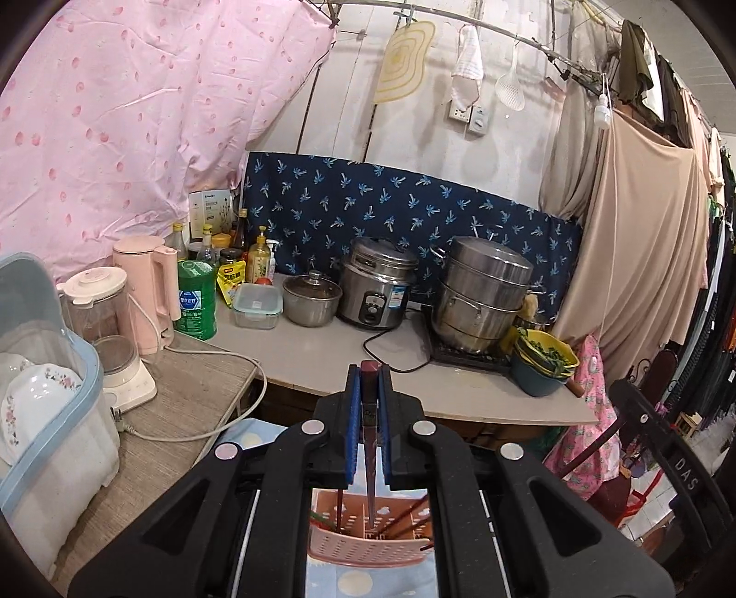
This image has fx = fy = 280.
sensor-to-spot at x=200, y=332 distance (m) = 0.626
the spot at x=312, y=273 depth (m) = 0.854
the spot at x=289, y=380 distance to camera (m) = 0.615
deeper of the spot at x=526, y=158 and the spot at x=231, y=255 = spot at x=526, y=158
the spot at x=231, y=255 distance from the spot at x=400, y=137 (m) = 0.797
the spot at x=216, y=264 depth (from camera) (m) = 0.840
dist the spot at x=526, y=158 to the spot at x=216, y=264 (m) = 1.321
